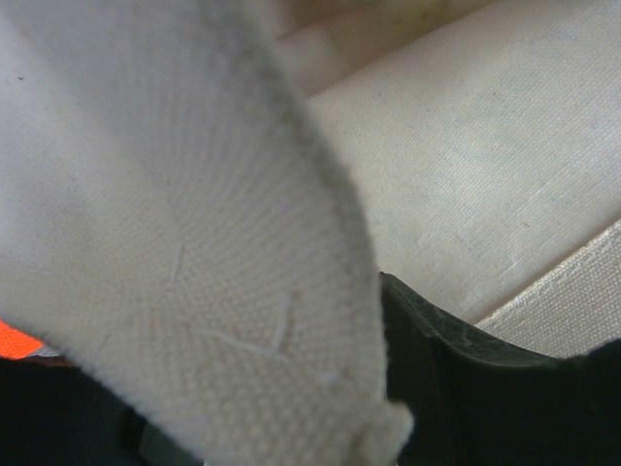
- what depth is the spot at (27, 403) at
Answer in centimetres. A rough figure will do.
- roughly 5 cm
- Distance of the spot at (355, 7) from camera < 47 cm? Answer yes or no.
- yes
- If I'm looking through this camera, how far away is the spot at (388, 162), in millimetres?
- roughly 236 mm
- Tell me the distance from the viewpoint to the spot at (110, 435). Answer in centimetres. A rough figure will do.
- roughly 6 cm
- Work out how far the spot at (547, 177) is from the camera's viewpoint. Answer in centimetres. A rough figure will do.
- roughly 27 cm
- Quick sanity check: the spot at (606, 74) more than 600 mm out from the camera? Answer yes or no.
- no
